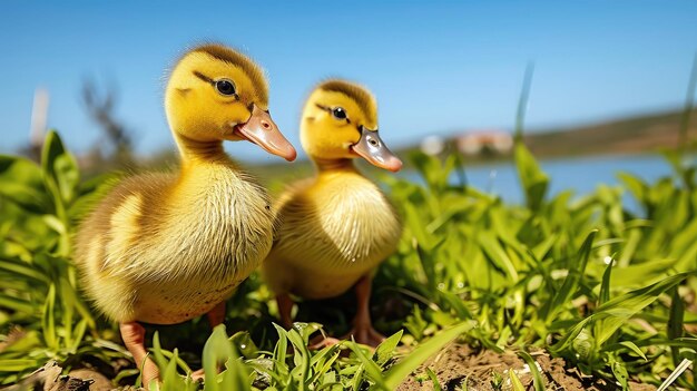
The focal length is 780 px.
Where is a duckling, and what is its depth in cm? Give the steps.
Location: (186, 208)
Edge pixels: (129, 349), (246, 58)
Size in the image = √((246 − 129)² + (349 − 58)²) = 314 px
Actual size ≈ 13.0 cm
Distance from the camera = focal length × actual size ÷ size in the image = 780 × 13.0 ÷ 314 = 32.3 cm
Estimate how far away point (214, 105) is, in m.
0.324
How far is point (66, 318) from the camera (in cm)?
36.8
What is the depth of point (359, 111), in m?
0.385
